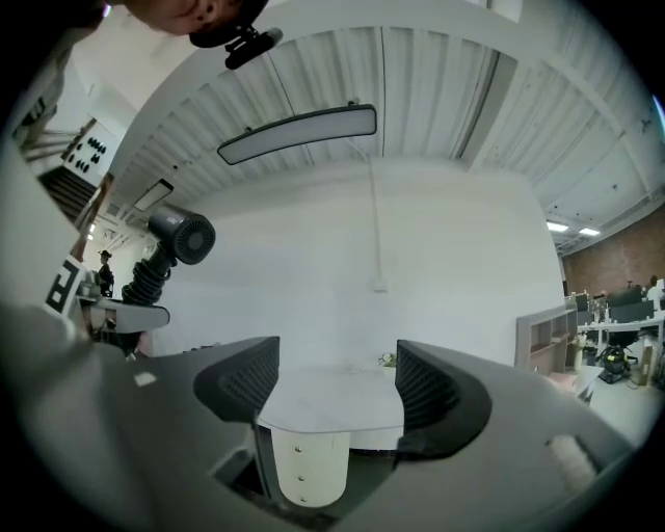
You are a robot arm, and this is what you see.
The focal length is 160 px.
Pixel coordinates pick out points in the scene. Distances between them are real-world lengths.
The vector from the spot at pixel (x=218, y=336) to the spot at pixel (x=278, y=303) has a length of 26.5 inches.
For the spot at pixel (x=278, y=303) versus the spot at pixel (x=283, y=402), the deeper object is the spot at pixel (x=278, y=303).
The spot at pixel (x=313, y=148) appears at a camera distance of 48.4 inches.
